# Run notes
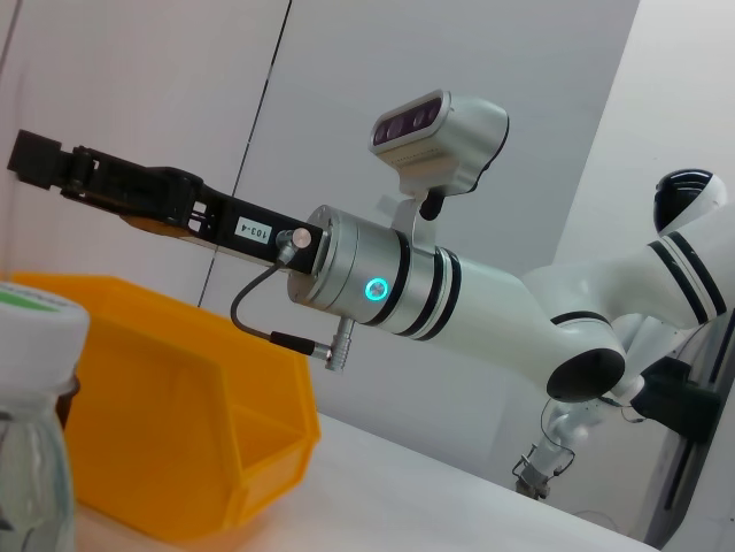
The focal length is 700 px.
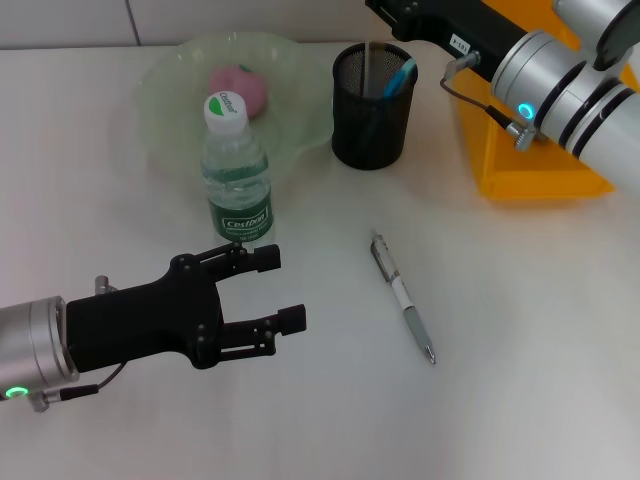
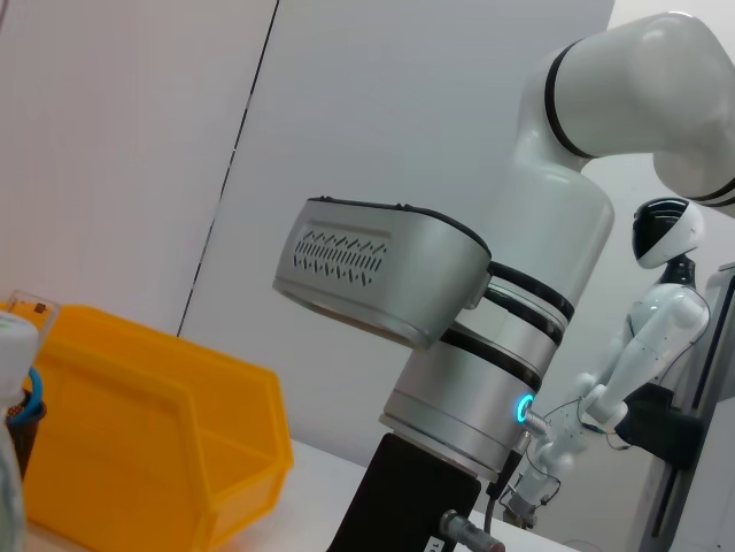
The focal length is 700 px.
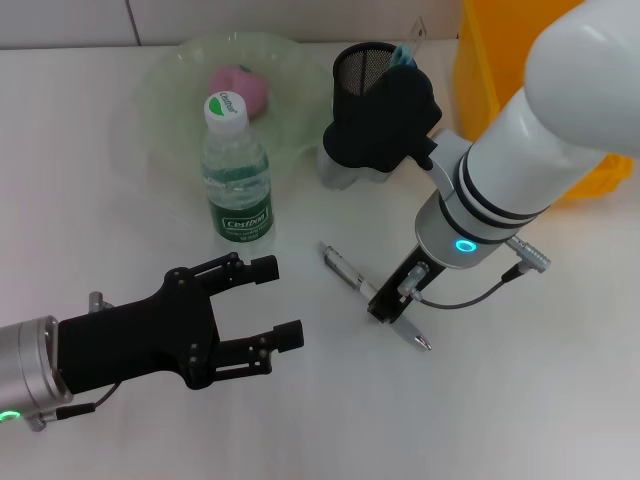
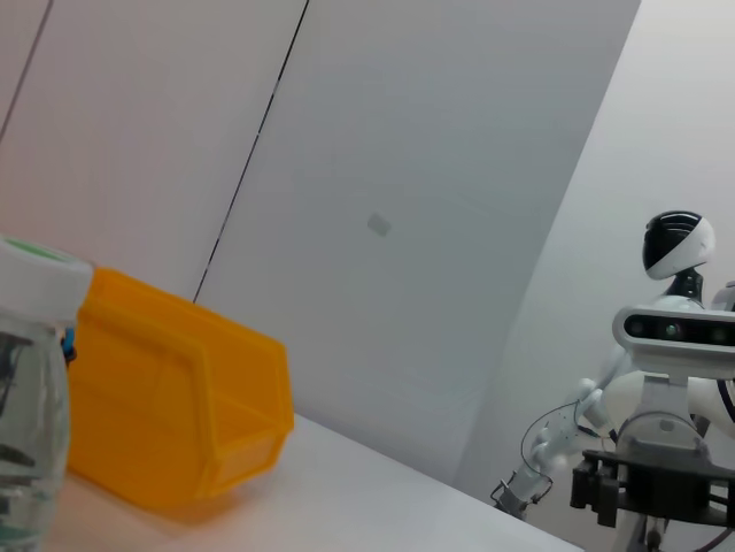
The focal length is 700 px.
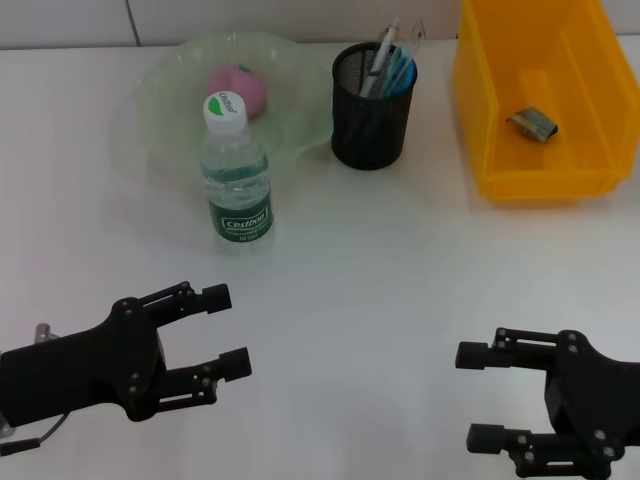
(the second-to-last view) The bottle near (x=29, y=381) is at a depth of 20.9cm.
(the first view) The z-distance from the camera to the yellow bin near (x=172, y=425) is 42.0cm.
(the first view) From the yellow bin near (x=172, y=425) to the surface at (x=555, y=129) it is 56.6cm.
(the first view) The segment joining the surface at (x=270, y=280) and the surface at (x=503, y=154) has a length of 31.9cm.
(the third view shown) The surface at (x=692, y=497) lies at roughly 178.3cm from the camera.
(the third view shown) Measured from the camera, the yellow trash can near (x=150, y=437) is 42.2cm away.
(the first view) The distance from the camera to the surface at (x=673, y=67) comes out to 224.2cm.
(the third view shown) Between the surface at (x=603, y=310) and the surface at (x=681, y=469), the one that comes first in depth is the surface at (x=681, y=469).
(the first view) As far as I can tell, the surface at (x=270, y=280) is 87.2cm from the camera.
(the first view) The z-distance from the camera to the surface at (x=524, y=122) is 80.4cm.
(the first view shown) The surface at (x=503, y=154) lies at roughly 80.9cm from the camera.
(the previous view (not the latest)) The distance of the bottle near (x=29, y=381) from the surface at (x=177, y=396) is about 25.5cm.
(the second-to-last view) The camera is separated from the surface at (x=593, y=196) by 235.3cm.
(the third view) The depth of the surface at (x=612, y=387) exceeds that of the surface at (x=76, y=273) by 114.7cm.
